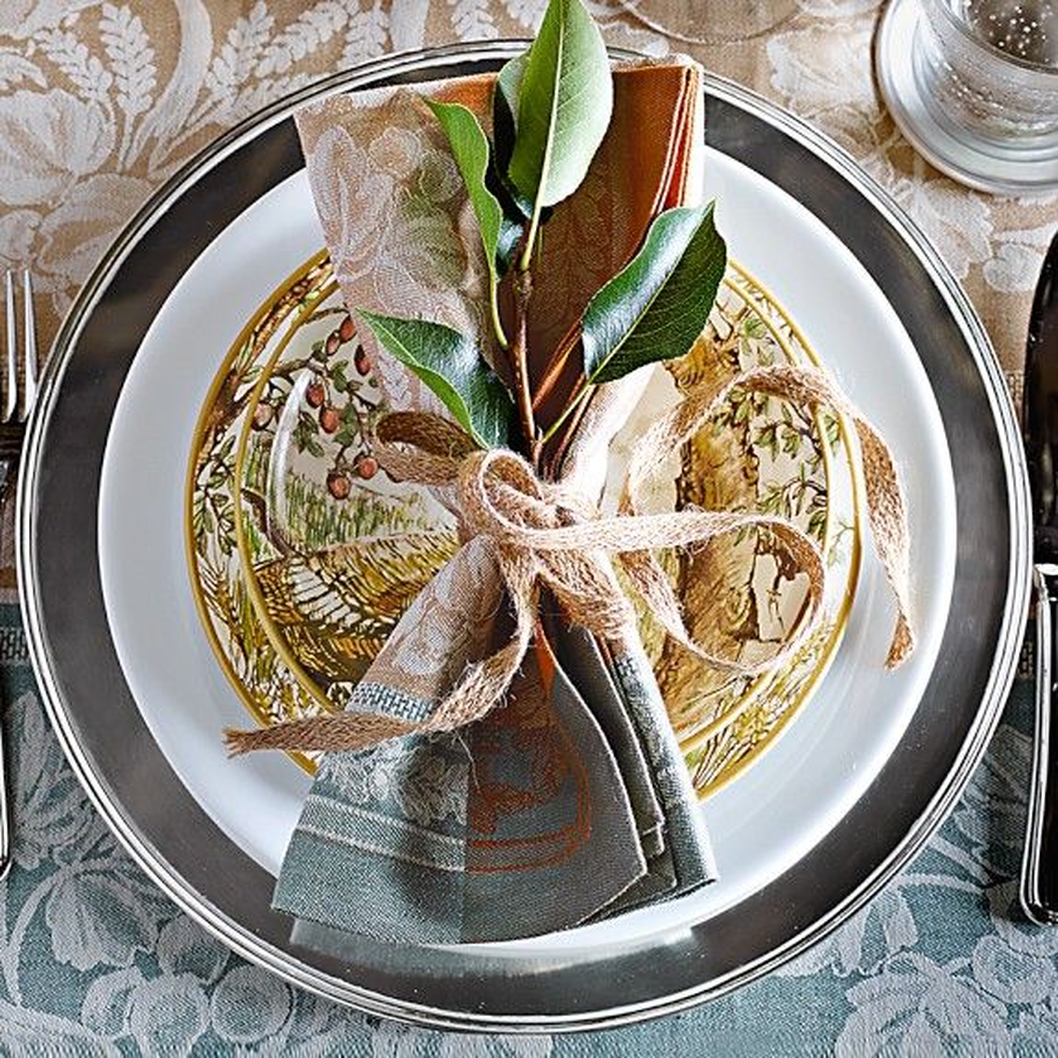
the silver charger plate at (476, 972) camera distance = 29.3 in
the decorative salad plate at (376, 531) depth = 30.2 in
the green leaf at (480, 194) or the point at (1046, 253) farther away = the point at (1046, 253)
